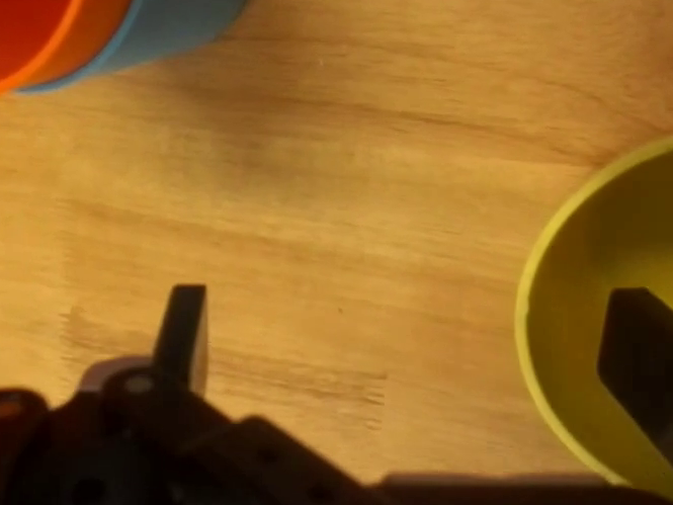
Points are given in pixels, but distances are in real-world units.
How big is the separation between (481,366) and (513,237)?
0.045 meters

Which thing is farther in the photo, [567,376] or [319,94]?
[319,94]

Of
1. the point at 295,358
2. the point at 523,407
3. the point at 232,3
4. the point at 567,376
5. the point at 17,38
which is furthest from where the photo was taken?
the point at 295,358

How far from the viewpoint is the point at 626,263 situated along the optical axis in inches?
8.88

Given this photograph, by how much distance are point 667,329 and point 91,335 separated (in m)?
0.221

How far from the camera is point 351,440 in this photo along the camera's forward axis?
0.892 feet

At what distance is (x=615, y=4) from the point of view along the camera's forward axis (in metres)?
0.212

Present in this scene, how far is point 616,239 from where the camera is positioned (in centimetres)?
22.4

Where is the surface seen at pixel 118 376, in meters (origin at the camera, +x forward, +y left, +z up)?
(0.113, 0.034, -0.019)

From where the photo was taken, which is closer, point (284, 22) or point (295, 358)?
point (284, 22)

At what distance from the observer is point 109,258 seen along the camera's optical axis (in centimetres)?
28.4

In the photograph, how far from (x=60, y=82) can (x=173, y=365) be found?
8.5 centimetres

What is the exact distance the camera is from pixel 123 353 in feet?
0.962

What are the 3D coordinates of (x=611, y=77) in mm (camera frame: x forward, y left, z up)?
(217, -77, 50)

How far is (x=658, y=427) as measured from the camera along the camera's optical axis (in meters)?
0.147

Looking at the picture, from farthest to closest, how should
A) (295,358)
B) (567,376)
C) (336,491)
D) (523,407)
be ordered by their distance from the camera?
(295,358) > (523,407) > (567,376) > (336,491)

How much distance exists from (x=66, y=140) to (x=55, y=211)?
0.030 metres

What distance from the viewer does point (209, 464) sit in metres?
0.090

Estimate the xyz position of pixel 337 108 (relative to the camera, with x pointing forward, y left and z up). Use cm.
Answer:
(24.2, 0.0, 4.7)

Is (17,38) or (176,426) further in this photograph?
(17,38)

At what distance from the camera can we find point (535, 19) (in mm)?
218

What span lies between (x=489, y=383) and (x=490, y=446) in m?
0.023

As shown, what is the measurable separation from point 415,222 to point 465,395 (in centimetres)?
6.1
